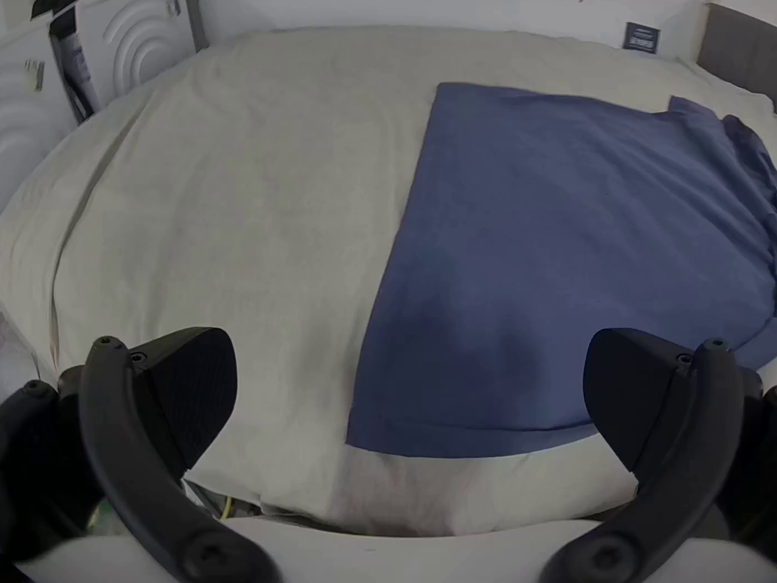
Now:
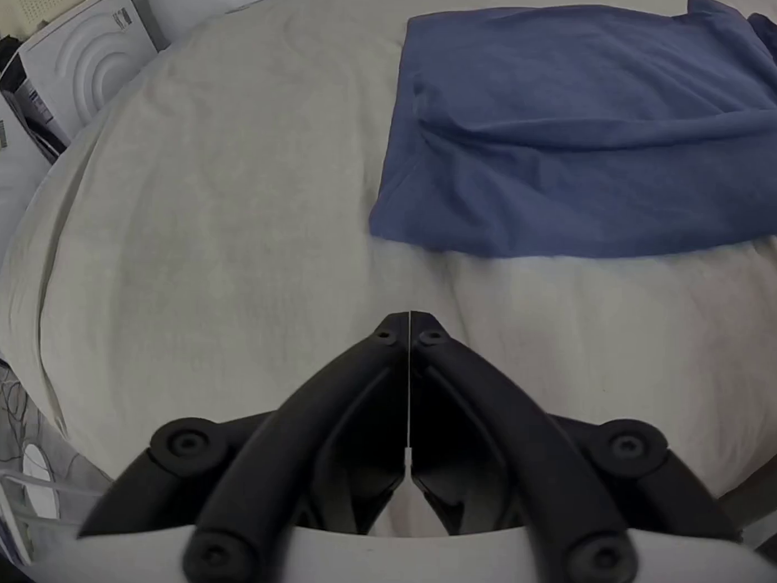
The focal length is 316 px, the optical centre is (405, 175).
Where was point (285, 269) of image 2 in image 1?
[329, 246]
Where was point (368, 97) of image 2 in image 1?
[400, 140]
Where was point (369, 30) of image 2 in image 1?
[404, 85]
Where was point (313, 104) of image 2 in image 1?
[356, 135]
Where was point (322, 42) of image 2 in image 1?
[364, 85]
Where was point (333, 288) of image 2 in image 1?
[365, 263]
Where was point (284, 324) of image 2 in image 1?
[325, 282]
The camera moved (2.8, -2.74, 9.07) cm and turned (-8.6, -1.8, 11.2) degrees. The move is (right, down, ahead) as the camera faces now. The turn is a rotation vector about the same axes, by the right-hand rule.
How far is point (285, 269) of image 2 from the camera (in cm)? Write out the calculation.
Match in image 1: (329, 246)
Lens distortion: too large to triangulate
Depth by eye: about 18.8 cm
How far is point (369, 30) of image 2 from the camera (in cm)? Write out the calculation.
Match in image 1: (404, 85)
Lens distortion: too large to triangulate
Depth by eye: about 42.4 cm
